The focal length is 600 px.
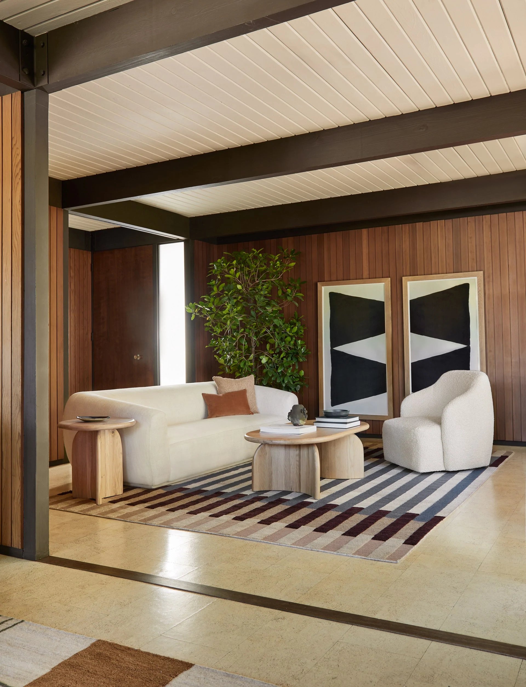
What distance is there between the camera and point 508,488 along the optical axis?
4.46 metres

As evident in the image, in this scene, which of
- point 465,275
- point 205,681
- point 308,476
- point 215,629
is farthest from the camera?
point 465,275

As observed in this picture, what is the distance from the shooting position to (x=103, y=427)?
417 cm

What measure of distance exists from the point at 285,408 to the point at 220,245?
2.69 meters

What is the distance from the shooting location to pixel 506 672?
192 centimetres

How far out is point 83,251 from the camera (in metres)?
8.19

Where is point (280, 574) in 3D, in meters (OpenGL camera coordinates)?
(0.08, -1.08, -2.81)

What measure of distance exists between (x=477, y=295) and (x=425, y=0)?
164 inches

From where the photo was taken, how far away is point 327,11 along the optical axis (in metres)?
2.84

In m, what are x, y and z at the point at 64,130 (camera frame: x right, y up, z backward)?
(-1.43, 1.54, -4.33)

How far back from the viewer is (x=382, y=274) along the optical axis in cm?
705

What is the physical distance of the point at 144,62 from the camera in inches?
110

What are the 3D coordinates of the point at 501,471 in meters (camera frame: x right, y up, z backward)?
(2.02, -1.08, -5.08)

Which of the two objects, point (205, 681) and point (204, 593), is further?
point (204, 593)

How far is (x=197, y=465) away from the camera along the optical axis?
4977 millimetres

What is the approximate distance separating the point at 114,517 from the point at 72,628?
5.20 ft

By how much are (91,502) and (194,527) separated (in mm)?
1085

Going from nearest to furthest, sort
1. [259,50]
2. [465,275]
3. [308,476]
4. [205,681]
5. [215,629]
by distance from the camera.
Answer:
[205,681] < [215,629] < [259,50] < [308,476] < [465,275]

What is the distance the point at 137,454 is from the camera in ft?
15.0

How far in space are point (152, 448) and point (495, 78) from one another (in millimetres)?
3364

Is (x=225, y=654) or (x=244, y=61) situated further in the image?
(x=244, y=61)

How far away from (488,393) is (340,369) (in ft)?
7.23

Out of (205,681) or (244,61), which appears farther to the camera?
(244,61)
